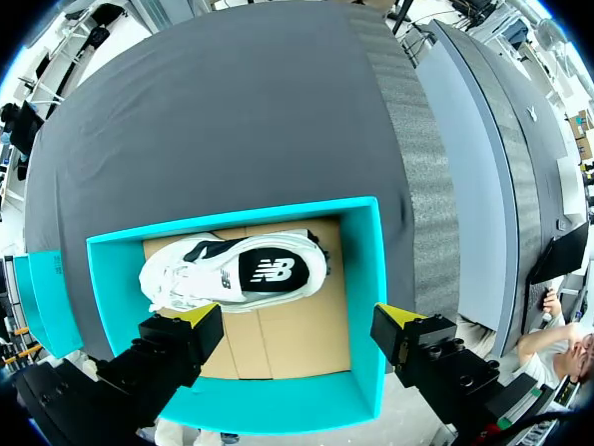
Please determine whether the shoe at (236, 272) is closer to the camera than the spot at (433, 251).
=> yes
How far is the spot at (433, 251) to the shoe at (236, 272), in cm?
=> around 34.5 cm
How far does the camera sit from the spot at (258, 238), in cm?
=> around 23.5 cm
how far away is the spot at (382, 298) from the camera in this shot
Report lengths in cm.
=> around 18.8 cm
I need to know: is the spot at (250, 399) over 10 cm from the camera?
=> yes
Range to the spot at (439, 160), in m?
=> around 0.343 m
